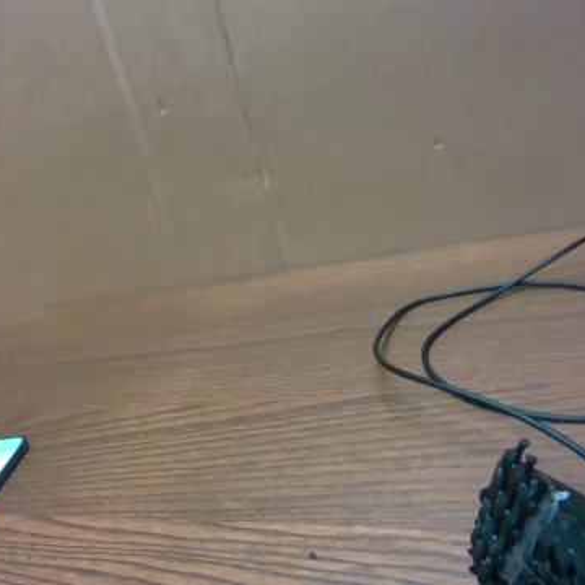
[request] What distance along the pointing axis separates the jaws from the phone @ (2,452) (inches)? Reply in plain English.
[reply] About 11.2 in along the axis.
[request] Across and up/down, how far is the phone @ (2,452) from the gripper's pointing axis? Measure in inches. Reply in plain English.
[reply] Move the gripper 8.1 in to the left and 9.8 in down.
